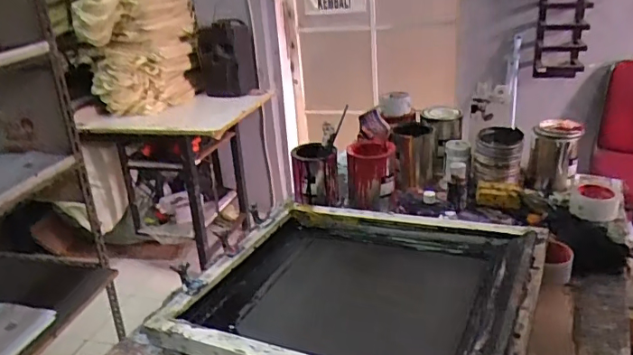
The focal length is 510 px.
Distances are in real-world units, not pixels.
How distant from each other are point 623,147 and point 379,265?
73.24 inches

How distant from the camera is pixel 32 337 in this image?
1.387 meters

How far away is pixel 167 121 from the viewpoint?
2455 mm

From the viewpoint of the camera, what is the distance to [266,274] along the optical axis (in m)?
1.013

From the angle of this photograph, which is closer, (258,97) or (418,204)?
(418,204)

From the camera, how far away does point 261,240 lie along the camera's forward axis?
3.480ft

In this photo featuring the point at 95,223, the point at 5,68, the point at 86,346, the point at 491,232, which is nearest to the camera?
the point at 491,232

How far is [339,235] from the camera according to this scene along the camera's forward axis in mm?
1081

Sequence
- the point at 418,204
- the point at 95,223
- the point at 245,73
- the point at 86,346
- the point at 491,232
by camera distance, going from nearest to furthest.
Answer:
the point at 491,232 < the point at 418,204 < the point at 95,223 < the point at 86,346 < the point at 245,73

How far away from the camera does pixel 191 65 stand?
8.100ft

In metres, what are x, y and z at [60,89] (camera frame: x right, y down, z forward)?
(-0.772, -0.264, 1.525)

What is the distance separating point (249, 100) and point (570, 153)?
1.750 m

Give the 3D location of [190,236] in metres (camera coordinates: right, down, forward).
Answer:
(-0.573, 0.268, 2.313)

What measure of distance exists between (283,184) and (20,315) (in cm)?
155.8

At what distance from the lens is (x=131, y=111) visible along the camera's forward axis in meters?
2.406

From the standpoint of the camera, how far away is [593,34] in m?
2.314

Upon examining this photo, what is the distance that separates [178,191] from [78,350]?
0.897 m

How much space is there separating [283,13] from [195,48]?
51.2 cm

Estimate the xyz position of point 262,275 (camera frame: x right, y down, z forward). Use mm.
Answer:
(-108, 196, 1007)

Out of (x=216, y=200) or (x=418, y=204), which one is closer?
(x=418, y=204)

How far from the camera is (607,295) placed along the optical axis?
0.904m

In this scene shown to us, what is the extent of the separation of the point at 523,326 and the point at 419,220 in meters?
0.357

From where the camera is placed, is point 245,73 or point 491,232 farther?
point 245,73
